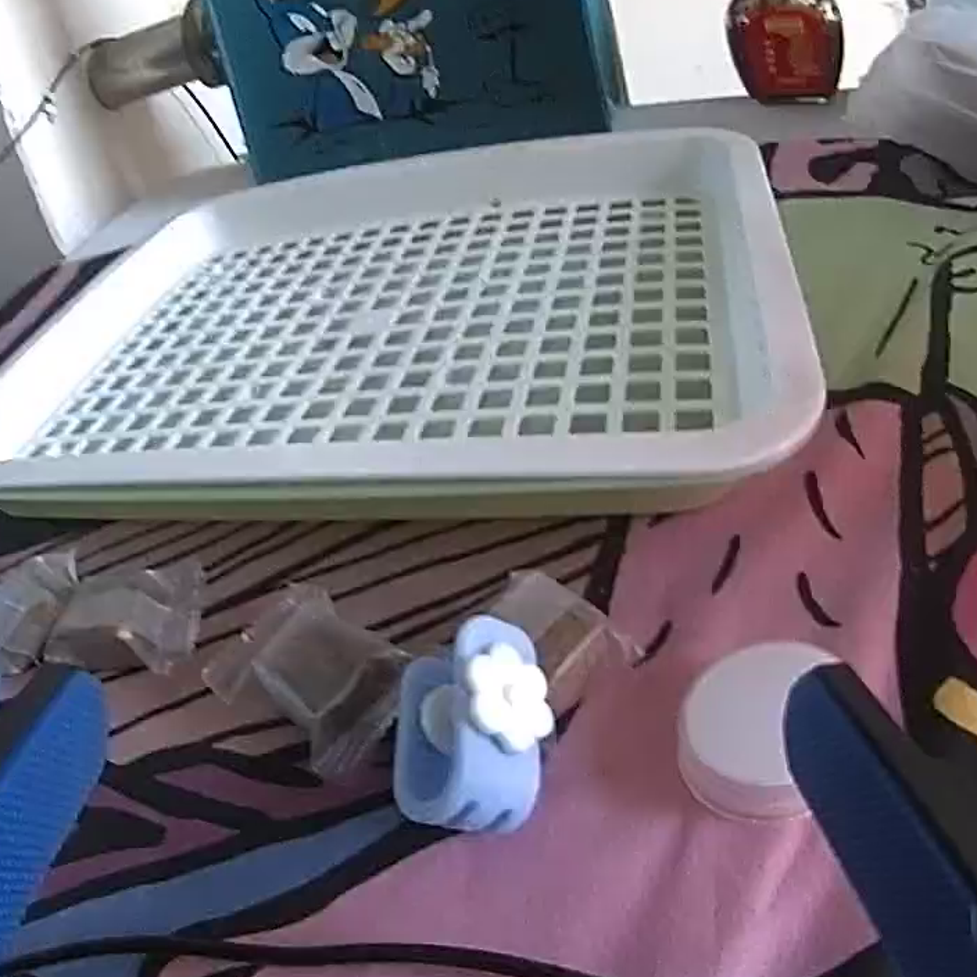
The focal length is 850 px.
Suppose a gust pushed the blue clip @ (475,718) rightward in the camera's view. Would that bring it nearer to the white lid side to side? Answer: yes
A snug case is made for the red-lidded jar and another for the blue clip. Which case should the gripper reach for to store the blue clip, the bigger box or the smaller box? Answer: the smaller box
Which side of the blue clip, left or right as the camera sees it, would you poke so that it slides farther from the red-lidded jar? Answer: right
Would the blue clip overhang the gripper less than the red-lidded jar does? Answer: yes
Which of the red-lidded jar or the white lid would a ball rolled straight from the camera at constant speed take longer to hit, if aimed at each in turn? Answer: the red-lidded jar
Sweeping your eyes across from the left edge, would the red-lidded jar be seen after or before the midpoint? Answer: after
